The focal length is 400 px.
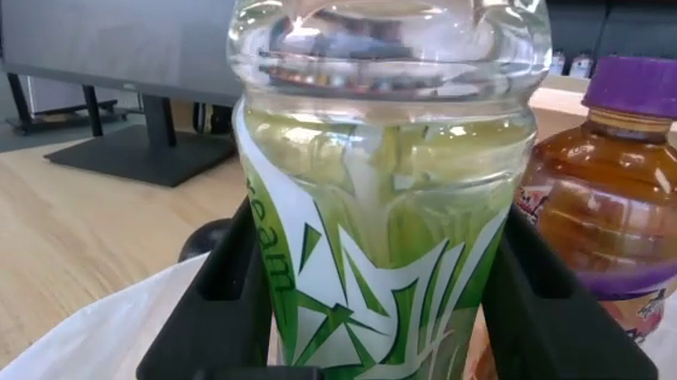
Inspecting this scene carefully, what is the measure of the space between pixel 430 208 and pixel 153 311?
18.6 centimetres

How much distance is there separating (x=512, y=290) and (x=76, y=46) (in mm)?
706

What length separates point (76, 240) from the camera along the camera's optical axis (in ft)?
1.339

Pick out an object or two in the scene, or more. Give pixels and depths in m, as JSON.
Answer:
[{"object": "purple cap", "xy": [645, 87], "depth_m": 0.127}, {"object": "green label", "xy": [383, 221], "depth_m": 0.072}]

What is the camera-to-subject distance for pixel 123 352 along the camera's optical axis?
7.54 inches

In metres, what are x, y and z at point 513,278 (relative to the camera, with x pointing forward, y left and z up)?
(0.083, -0.037, -0.019)

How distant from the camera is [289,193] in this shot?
0.074m

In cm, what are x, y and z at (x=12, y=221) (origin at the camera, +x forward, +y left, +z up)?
(43.7, 35.8, -3.5)

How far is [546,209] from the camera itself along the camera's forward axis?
14.2cm

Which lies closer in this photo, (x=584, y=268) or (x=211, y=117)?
(x=584, y=268)

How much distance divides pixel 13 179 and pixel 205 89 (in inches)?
11.29

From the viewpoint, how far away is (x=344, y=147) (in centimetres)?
6.8

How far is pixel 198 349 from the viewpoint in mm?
69

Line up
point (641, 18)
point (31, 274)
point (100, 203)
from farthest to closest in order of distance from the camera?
point (641, 18) > point (100, 203) > point (31, 274)

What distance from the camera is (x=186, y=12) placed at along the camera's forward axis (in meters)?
0.526

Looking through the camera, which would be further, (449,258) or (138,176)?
(138,176)

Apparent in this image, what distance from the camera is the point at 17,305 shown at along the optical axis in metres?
0.317

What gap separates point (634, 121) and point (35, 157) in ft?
2.440
